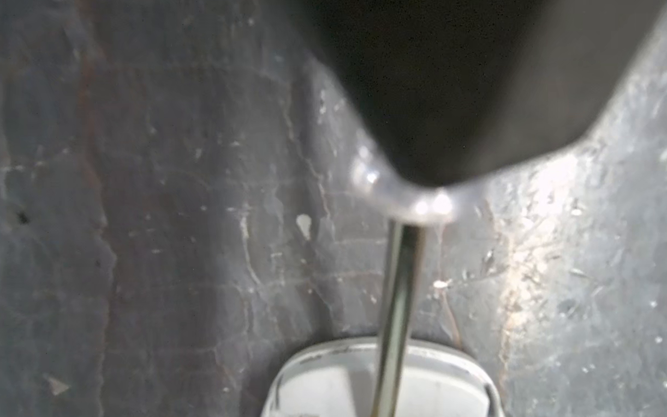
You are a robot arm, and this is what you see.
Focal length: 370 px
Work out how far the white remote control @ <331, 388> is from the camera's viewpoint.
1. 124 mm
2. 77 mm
2. 77 mm
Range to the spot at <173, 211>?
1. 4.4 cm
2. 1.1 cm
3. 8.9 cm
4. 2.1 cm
3. 8.9 cm
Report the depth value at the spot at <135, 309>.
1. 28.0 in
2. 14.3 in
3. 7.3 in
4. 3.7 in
4. 3.7 in
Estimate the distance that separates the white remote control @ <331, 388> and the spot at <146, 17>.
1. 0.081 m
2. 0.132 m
1. 0.081 m
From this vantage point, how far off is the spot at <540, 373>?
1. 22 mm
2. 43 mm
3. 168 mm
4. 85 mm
4. 85 mm
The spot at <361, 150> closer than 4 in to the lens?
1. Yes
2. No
1. Yes
